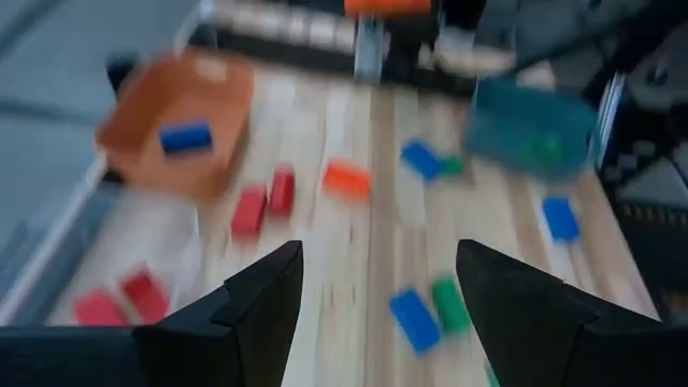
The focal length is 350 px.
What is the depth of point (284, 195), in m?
0.448
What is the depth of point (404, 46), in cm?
60.2
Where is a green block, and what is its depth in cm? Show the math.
Pixel: (449, 306)
Opposite edges: (439, 278), (459, 331)
Apparent size = √((459 - 439)² + (331 - 278)²) = 57 px
Physical size ≈ 6.1 cm
Distance = focal length × physical size / apparent size = 350 × 6.1 / 57 = 37.5 cm
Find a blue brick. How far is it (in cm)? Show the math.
Pixel: (419, 156)
Opposite edges: (407, 145), (438, 174)
Apparent size = √((438 - 407)² + (174 - 145)²) = 42 px
Physical size ≈ 6.7 cm
Distance = focal length × physical size / apparent size = 350 × 6.7 / 42 = 55.8 cm
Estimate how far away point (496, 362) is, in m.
0.084
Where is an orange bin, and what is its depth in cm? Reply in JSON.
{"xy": [191, 87], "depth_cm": 52.9}
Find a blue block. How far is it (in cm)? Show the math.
Pixel: (419, 326)
Opposite edges: (399, 293), (431, 346)
Apparent size = √((431 - 399)² + (346 - 293)²) = 62 px
Physical size ≈ 6.5 cm
Distance = focal length × physical size / apparent size = 350 × 6.5 / 62 = 36.7 cm
